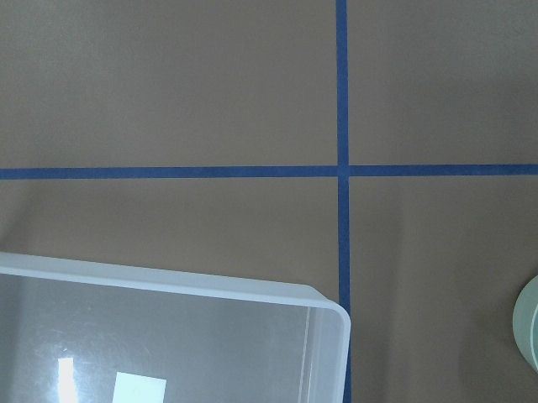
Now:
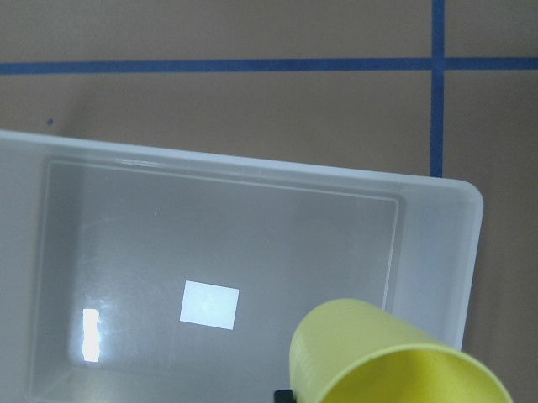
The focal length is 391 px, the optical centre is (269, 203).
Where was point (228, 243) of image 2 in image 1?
[157, 335]
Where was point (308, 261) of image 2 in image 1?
[231, 351]
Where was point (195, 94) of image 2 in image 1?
[127, 199]
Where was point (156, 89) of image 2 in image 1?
[92, 194]
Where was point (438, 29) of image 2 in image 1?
[342, 141]
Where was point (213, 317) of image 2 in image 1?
out of view
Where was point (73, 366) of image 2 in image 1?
out of view
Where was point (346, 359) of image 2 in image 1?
out of view
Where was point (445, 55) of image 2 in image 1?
[350, 163]
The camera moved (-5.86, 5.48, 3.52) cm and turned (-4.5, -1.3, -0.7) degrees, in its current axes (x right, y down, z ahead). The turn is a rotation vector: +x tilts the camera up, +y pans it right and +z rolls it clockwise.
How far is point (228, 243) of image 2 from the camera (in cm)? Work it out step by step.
In image 1: (157, 335)
Lens distortion: small
Corrected for the turn = (157, 335) rotated by (4.5, 1.3, 0.7) degrees = (168, 300)
Shift in x = 168 - 228 = -60 px
Pixels from centre = 168 - 269 = -101 px
Depth = (focal length × move right - pixels from centre × move ahead) / shift = (391 × (-5.86) - (-101) × 3.52) / (-60) = (-2291.26 - (-355.52)) / (-60) = -1935.74 / (-60) = 32.3 cm
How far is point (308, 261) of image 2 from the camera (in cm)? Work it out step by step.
In image 1: (231, 351)
Lens distortion: small
Corrected for the turn = (231, 351) rotated by (4.5, 1.3, 0.7) degrees = (239, 316)
Shift in x = 239 - 308 = -69 px
Pixels from centre = 239 - 269 = -30 px
Depth = (focal length × move right - pixels from centre × move ahead) / shift = (391 × (-5.86) - (-30) × 3.52) / (-69) = (-2291.26 - (-105.6)) / (-69) = -2185.66 / (-69) = 31.7 cm
